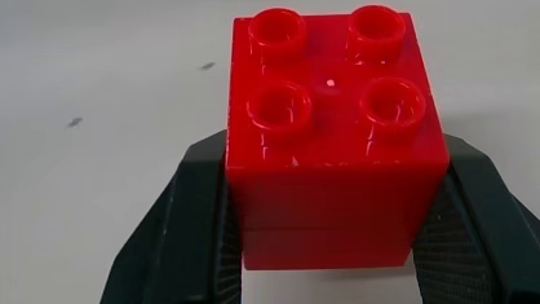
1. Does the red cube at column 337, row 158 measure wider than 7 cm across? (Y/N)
N.
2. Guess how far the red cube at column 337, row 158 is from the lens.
7.1 cm.
